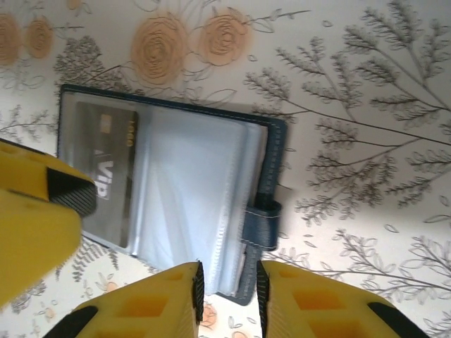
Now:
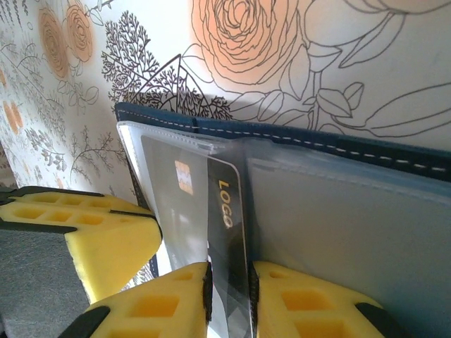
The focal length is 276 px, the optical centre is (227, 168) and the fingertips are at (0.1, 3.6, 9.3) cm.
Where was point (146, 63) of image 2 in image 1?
[95, 66]
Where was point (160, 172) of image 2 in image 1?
[86, 127]
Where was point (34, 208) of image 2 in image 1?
out of view
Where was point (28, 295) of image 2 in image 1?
out of view
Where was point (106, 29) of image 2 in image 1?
[67, 41]
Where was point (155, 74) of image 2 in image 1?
[100, 73]
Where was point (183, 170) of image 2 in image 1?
[106, 119]
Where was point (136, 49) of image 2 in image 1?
[89, 57]
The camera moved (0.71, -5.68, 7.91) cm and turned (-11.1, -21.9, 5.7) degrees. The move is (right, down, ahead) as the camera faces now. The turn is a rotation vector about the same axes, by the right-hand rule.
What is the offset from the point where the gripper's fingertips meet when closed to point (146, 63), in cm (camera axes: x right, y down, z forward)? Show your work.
Same point in image 1: (95, 66)
Lens distortion: small
Corrected for the turn = (95, 66) rotated by (11.1, 21.9, -5.7) degrees = (192, 24)
Parallax in x = 192 − 146 = 46 px
Pixels from centre = 192 − 227 = -35 px
Depth = (focal length × move right − pixels from centre × move ahead) / parallax = (276 × 0.71 − (-35) × 7.91) / 46 = (195.96 − (-276.85)) / 46 = 472.81 / 46 = 10.3 cm
Right of the camera = (x − centre x) × depth / focal length = (146 − 227) × 10.3 / 276 = -3.0 cm
Down from the camera = (y − centre y) × depth / focal length = (63 − 168) × 10.3 / 276 = -3.9 cm
Offset = (right, down, depth) − fingertips = (-3.0, -3.9, 10.3) − (0.1, 3.6, 9.3) = (-3.1, -7.5, 1.0) cm
Would the fingertips close on that exact spot? no
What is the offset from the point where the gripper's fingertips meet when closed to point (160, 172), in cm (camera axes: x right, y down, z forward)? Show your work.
Same point in image 1: (86, 127)
Lens distortion: small
Corrected for the turn = (86, 127) rotated by (11.1, 21.9, -5.7) degrees = (194, 86)
Parallax in y = 86 − 172 = -86 px
Pixels from centre = 86 − 168 = -82 px
Depth = (focal length × move down − pixels from centre × move ahead) / parallax = (276 × (-5.68) − (-82) × 7.91) / (-86) = (-1567.68 − (-648.62)) / (-86) = -919.06 / (-86) = 10.7 cm
Right of the camera = (x − centre x) × depth / focal length = (160 − 227) × 10.7 / 276 = -2.6 cm
Down from the camera = (y − centre y) × depth / focal length = (172 − 168) × 10.7 / 276 = 0.2 cm
Offset = (right, down, depth) − fingertips = (-2.6, 0.2, 10.7) − (0.1, 3.6, 9.3) = (-2.7, -3.4, 1.4) cm
Would the fingertips close on that exact spot? no
